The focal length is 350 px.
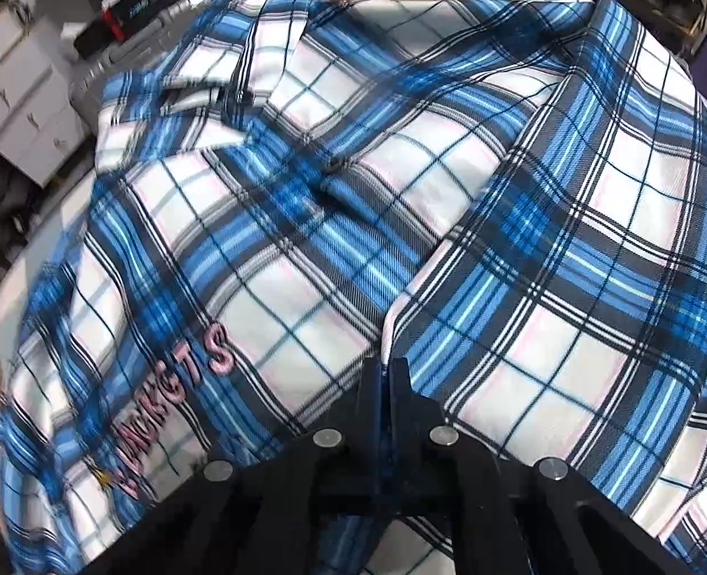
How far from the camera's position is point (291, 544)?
1.89 inches

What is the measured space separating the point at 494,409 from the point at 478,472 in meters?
0.04

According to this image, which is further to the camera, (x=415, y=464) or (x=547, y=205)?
(x=547, y=205)

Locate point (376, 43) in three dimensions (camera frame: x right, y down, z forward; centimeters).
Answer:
(1.0, -14.0, 16.6)

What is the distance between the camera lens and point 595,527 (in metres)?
0.04

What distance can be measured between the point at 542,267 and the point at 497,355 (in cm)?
3.7

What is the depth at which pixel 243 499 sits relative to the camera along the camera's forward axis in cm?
6.2

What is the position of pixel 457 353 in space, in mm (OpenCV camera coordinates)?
(34, 22, 112)

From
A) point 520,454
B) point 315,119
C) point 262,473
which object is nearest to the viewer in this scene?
point 262,473

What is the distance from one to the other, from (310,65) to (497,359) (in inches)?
6.73

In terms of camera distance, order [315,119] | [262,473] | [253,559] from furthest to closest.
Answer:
[315,119] > [262,473] > [253,559]

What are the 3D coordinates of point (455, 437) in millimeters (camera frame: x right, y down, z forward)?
(24, 36, 77)

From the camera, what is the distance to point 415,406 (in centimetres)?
9.0

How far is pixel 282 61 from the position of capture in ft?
0.53

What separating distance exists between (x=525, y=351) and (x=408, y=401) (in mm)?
46

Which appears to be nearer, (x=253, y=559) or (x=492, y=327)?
(x=253, y=559)

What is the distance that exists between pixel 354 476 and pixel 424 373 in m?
0.05

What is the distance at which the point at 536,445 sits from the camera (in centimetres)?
9.4

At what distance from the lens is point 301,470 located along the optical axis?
0.07 m

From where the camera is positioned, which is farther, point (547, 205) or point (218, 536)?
point (547, 205)

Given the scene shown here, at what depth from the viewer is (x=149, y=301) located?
0.14m

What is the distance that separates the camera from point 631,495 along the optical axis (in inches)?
2.94

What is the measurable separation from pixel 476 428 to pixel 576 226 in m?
0.09
